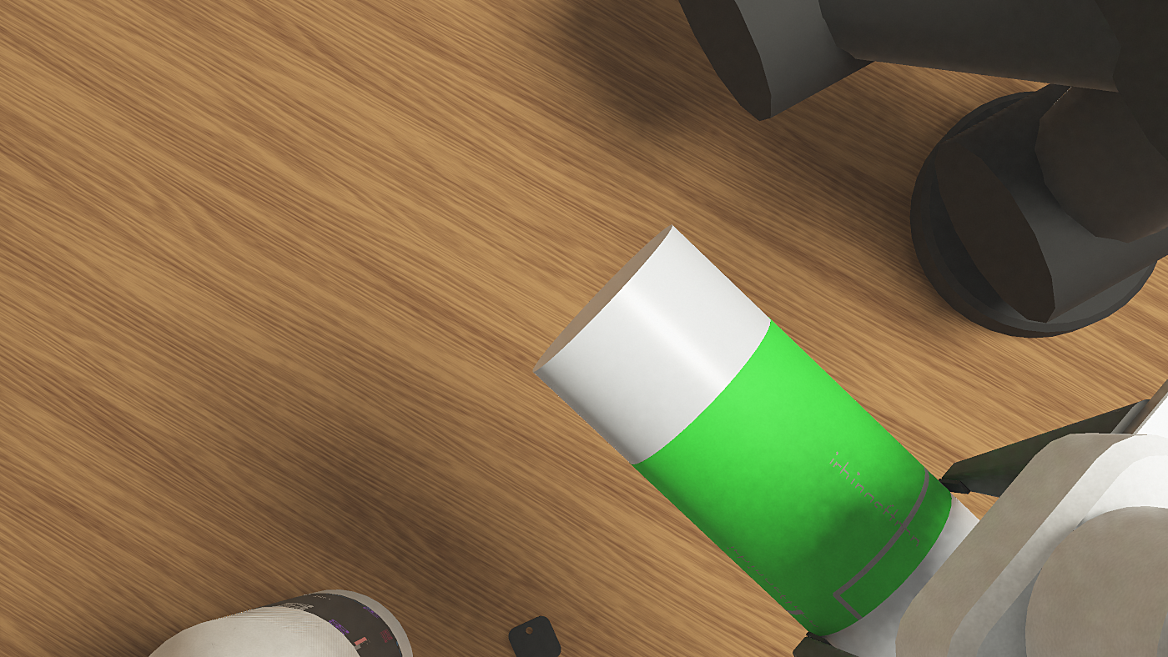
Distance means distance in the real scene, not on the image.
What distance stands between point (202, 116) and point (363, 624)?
316 millimetres

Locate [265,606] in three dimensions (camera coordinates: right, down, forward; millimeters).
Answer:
(-142, 124, 660)

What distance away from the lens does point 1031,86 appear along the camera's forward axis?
846 mm

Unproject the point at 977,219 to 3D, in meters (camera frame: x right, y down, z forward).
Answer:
(0.197, -0.054, 0.740)

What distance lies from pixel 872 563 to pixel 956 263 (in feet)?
1.35

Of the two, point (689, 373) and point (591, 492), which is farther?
point (591, 492)

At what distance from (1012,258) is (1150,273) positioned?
12.4 cm

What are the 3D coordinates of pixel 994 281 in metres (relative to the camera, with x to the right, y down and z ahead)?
(0.212, -0.024, 0.763)

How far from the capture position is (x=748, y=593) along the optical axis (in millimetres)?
810

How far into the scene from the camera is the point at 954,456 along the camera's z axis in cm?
81.9

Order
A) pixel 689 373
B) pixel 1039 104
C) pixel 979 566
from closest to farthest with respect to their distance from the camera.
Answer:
pixel 979 566, pixel 689 373, pixel 1039 104

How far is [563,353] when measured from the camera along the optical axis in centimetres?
41.5

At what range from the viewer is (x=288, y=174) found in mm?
842

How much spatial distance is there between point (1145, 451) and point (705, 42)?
0.44 metres

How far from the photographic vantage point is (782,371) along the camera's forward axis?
41.9cm

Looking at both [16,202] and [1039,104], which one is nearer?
[1039,104]

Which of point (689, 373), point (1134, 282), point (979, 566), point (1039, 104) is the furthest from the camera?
point (1134, 282)

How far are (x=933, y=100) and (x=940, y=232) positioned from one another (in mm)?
91

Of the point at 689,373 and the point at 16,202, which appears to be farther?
the point at 16,202

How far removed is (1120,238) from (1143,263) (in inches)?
1.54

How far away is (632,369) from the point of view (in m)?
0.41

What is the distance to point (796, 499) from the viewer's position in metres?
0.41

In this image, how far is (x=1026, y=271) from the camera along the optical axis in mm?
713
